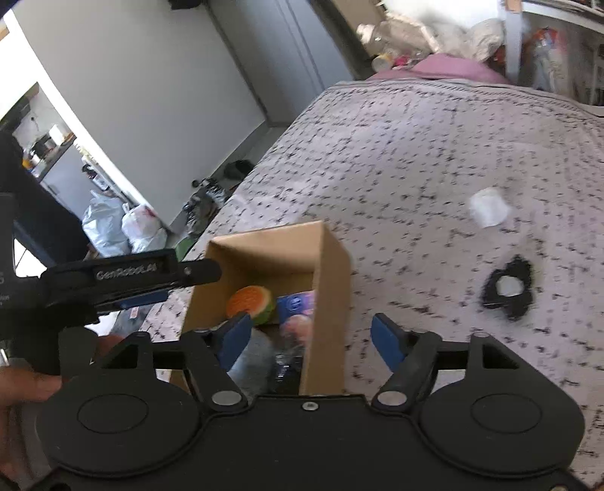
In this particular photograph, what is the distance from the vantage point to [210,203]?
1394 mm

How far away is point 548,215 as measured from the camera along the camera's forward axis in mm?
259

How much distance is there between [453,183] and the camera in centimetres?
35.1

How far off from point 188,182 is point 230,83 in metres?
0.643

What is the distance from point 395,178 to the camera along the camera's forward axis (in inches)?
15.86

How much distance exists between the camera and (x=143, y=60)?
0.943 m

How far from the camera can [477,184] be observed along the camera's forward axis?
331 mm

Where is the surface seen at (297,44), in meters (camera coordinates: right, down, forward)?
(-0.061, -1.008, 1.125)

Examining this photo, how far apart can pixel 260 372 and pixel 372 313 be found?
13.5 centimetres

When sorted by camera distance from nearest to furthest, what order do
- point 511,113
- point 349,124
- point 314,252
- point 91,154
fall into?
point 314,252 → point 511,113 → point 349,124 → point 91,154

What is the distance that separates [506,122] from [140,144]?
140.1 centimetres

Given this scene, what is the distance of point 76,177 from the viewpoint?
4.773ft

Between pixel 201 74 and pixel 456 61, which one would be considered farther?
pixel 201 74

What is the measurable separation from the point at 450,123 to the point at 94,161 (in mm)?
1588

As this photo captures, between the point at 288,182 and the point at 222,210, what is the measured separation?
0.443 ft

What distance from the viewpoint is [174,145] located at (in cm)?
125.9

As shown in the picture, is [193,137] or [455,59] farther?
[193,137]

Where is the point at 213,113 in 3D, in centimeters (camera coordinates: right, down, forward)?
(-53.8, -76.2, 138.5)

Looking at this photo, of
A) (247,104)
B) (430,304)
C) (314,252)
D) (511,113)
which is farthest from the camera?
(247,104)

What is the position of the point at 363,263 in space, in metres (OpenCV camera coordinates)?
(0.066, 0.017, 0.344)

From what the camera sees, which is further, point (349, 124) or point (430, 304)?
point (349, 124)

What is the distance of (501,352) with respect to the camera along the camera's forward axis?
2.67 inches

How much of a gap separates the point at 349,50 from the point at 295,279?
0.739m
